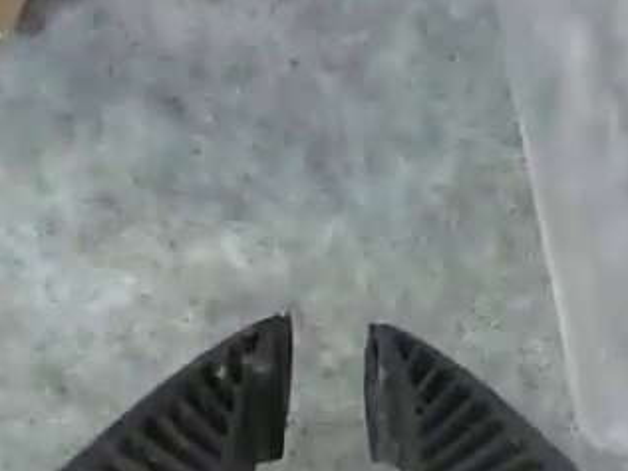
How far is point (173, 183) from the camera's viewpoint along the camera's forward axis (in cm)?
14.4

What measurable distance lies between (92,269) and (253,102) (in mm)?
36

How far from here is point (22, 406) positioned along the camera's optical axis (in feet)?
0.458

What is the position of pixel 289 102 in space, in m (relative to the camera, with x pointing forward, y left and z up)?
(0.146, 0.004, 0.022)

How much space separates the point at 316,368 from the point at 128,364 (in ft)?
0.095

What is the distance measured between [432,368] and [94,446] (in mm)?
45

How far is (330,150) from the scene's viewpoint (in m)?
0.146

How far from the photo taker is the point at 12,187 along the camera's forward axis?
0.464 ft

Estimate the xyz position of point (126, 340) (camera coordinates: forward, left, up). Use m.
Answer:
(0.141, 0.029, -0.016)

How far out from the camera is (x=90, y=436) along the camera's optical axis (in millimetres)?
140

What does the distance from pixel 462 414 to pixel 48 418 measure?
0.212 feet

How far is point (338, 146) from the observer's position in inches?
5.77

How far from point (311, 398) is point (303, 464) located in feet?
0.033

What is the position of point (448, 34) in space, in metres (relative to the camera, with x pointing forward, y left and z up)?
(0.150, -0.023, 0.034)

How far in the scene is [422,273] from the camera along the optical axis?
0.146m

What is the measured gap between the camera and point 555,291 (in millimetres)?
149

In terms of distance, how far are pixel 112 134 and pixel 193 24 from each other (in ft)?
0.072

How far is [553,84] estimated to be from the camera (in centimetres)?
15.1
